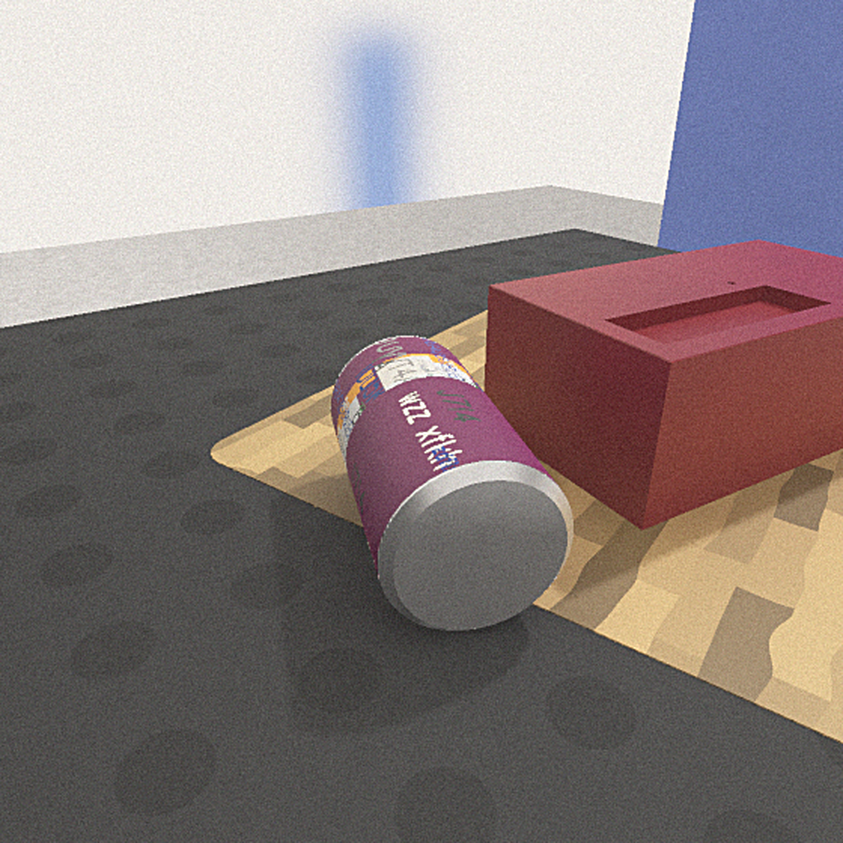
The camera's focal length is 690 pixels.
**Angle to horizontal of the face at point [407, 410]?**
About 23°.

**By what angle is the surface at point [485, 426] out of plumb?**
About 73°.

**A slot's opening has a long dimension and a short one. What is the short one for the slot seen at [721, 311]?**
About 3.5 cm.

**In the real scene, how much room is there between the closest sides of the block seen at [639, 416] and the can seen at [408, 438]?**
About 2.9 cm.

